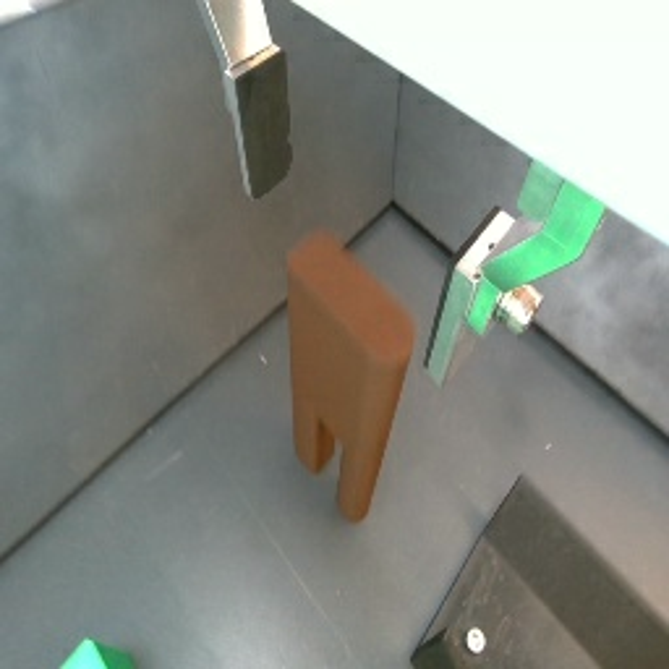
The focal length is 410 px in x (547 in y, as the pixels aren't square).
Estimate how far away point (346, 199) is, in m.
0.384
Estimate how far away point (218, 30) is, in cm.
12.9
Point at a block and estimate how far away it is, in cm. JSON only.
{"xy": [351, 343], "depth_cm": 16.4}
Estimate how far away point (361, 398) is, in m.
0.178
